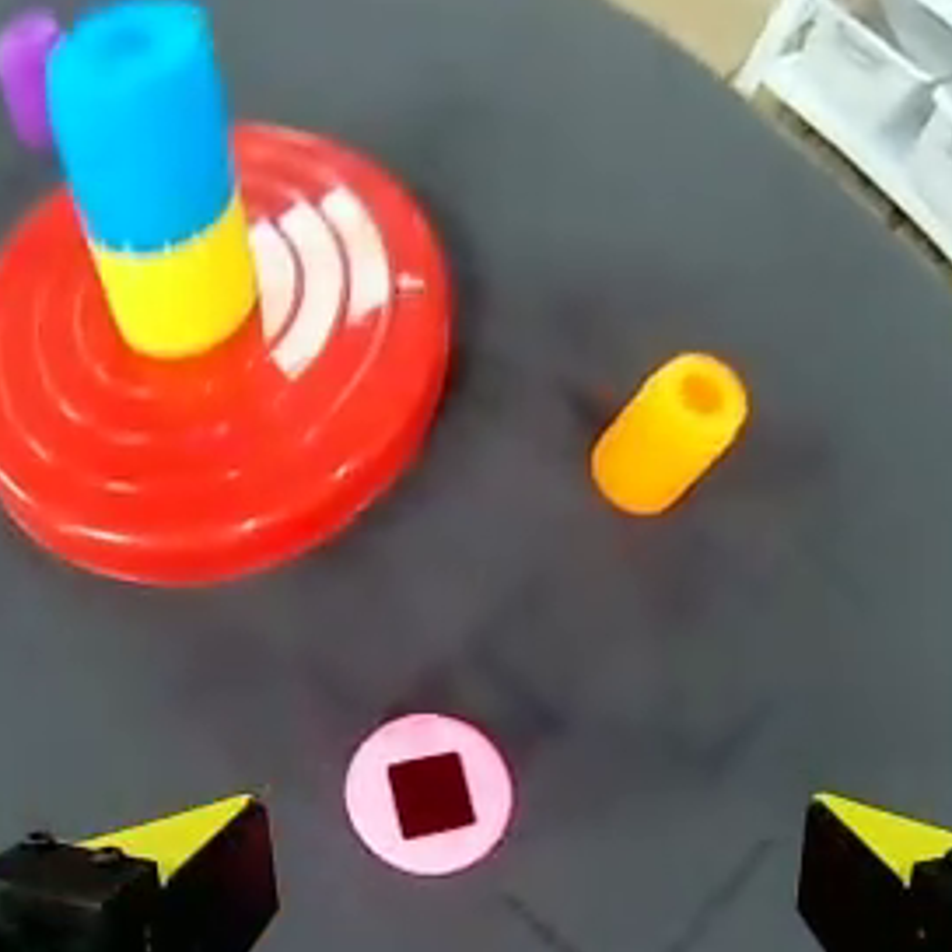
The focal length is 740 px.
**Question:** Would a gripper entering from the right border of the photo reach the purple cylinder at (26, 40) sooner than one entering from the left border?
**Answer:** no

**Question:** For the slowest grab of the small orange plastic cylinder at (680, 425), should the gripper parked at the right or left edge of the picture be used?
**Answer:** left

**Question:** Compared with the small orange plastic cylinder at (680, 425), which side edge of the frame is the purple cylinder at (26, 40) closer to, right or left?
**Answer:** left

**Question:** Suppose the picture is drawn on a screen starting at its bottom row. Which shows up first, the purple cylinder at (26, 40) or the small orange plastic cylinder at (680, 425)?
**Answer:** the small orange plastic cylinder

